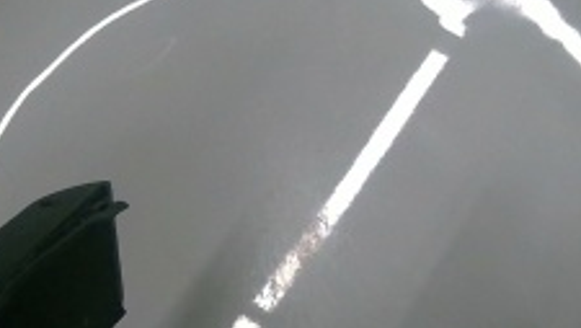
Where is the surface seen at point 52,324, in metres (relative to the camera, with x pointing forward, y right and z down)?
(0.069, -0.029, 0.020)

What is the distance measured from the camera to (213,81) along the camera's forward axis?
0.152 metres

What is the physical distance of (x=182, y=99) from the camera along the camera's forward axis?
0.491 ft

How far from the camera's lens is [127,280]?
0.426 ft

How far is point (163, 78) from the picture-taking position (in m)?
0.153

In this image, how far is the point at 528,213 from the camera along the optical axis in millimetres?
129

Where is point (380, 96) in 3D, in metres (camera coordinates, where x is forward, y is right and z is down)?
(0.146, 0.024, -0.017)

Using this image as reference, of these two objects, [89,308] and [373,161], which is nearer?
[89,308]

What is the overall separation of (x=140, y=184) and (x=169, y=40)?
43 mm

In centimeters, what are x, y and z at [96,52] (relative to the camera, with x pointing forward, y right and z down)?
(15.5, -5.3, -3.0)

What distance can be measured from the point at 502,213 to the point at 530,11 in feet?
0.183

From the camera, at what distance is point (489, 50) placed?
0.481ft

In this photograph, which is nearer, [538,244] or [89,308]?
[89,308]

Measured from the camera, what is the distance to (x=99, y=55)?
15.5 cm

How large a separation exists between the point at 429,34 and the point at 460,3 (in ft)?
0.040

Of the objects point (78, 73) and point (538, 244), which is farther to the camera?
point (78, 73)

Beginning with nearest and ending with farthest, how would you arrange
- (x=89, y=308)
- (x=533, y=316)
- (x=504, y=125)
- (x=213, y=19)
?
(x=89, y=308), (x=533, y=316), (x=504, y=125), (x=213, y=19)

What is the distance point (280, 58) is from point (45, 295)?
0.100 meters

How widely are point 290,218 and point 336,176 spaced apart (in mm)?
15

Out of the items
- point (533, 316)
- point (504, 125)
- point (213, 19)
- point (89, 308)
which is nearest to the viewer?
point (89, 308)

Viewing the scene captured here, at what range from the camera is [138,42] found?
0.157m

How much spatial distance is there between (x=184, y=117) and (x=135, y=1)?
0.039 metres

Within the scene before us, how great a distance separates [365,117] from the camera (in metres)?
0.144
